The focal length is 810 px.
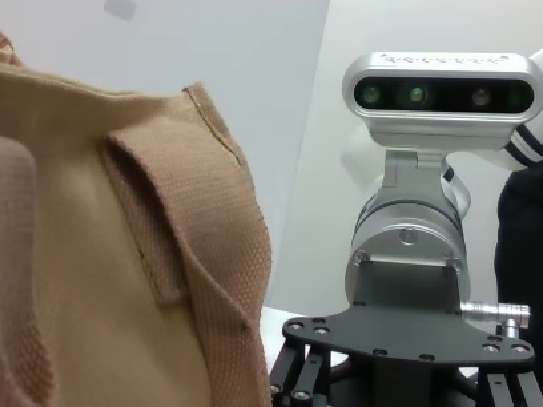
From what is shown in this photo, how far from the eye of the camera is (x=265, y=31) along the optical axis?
83.1 centimetres

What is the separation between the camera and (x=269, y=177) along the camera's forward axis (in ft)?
2.84

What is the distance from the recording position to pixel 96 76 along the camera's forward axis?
813 millimetres

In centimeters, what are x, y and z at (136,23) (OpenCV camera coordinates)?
(-13.6, -18.3, 80.8)

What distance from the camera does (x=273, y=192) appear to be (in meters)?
0.87

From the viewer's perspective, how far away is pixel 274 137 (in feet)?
2.81

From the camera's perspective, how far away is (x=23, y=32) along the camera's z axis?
79.1cm

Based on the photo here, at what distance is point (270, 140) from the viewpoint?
2.810 ft

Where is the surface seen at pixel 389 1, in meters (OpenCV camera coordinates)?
(0.250, -0.431, 1.739)

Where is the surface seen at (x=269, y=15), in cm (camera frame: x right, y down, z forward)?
(-0.2, -19.4, 82.8)

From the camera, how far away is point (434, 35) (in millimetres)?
1770

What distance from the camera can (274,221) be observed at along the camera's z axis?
0.88 metres

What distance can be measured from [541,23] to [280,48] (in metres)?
1.16
